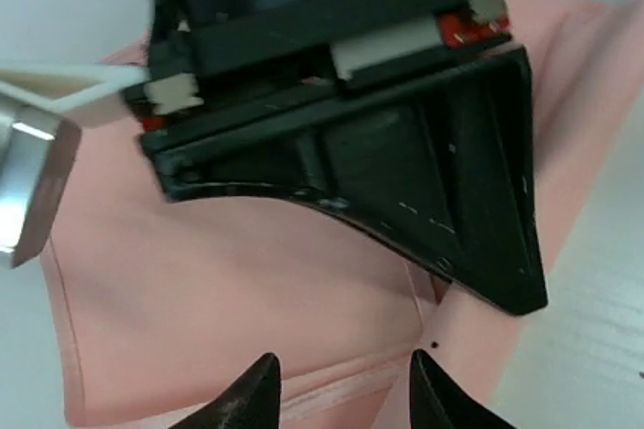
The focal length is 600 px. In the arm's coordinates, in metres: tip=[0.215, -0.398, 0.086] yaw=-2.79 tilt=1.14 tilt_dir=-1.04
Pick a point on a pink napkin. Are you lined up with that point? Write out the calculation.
Pink napkin: at (171, 295)
Going straight down, the gripper lands at: (415, 385)
Error right in the picture ≈ -0.107 m
Error up in the picture ≈ 0.041 m
Picture right, in the arm's axes = (cos(yaw), sin(yaw)) = (cos(-2.79), sin(-2.79)) = (-0.939, -0.344)
Picture up, in the arm's axes = (-sin(yaw), cos(yaw)) = (0.344, -0.939)
Move = error right × picture right + error up × picture up = -0.107 × (-0.939, -0.344) + 0.041 × (0.344, -0.939) = (0.115, -0.002) m
Goal = tip + move = (0.215, -0.398) + (0.115, -0.002) = (0.330, -0.400) m
Distance to move = √(0.115² + (-0.002)²) = 0.115 m
Lined up (within 0.02 m)? 0.115 ≥ 0.02, so no
